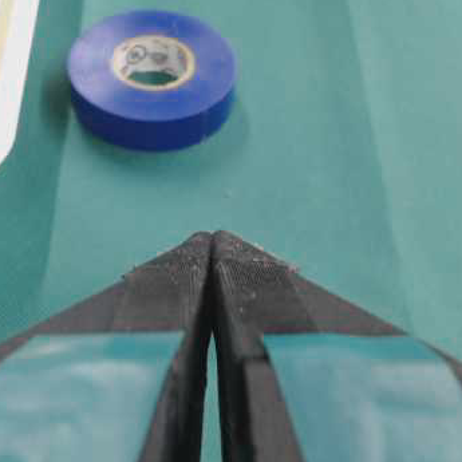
**narrower than 50 millimetres, the blue roll @ (150, 72)? (yes/no)**
no

**distance from camera to the blue roll @ (150, 72)? Roughly is fine. Spell it out.**
three hundred eighty-three millimetres

